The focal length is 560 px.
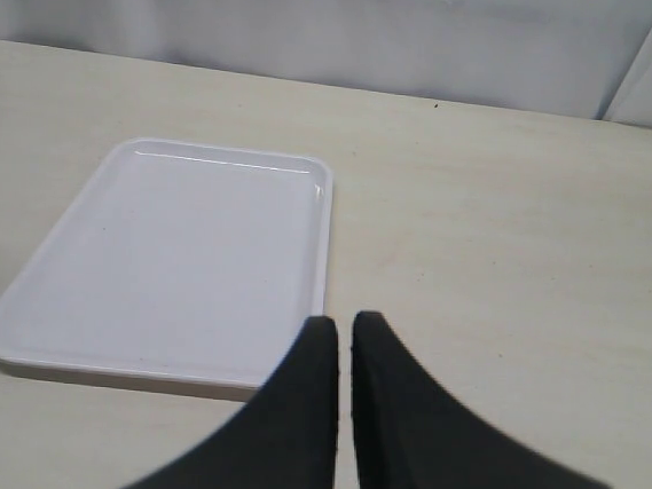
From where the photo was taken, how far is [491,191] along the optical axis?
51.0cm

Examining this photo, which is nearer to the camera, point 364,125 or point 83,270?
point 83,270

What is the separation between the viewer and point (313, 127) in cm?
57.5

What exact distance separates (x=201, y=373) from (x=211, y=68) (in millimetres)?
455

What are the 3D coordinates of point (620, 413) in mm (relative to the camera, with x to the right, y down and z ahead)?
(169, 97, 332)

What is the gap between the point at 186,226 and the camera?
1.404ft

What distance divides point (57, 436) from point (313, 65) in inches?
19.10

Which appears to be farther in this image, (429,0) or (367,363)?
(429,0)

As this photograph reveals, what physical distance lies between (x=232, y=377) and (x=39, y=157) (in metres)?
0.294

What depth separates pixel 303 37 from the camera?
62.5 cm

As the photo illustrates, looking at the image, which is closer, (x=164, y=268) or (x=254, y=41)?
(x=164, y=268)

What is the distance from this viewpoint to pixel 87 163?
1.585 feet

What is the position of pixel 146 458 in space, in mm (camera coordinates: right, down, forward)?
(-89, 106, 286)

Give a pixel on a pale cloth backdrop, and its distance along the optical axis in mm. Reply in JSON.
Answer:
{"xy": [301, 18], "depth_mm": 610}

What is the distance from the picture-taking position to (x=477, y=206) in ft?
1.599

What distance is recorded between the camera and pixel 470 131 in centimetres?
60.4

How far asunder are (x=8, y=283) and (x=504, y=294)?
33.1 cm

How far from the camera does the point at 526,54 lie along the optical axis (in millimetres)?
600
